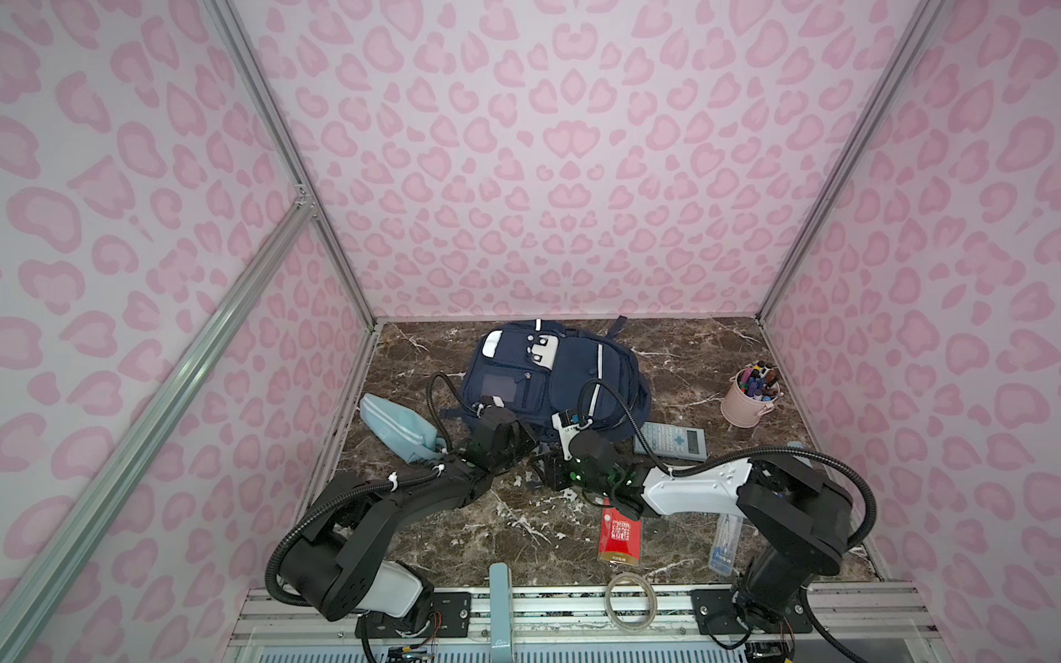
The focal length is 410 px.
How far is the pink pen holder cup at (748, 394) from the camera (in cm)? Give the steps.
True size: about 10.6 cm
Edges: (730, 377), (765, 412)
Size in the image = sqrt((765 - 730)^2 + (412 - 377)^2) = 49 px
Distance = focal length * true size / size in the image = 410 * 10.6 / 49 = 88.7 cm
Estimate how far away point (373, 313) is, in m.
1.257
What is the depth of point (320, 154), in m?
0.898
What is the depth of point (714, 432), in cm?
98.6
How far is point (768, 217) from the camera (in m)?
1.029
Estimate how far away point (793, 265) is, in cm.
109.1
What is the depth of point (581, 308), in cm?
125.5
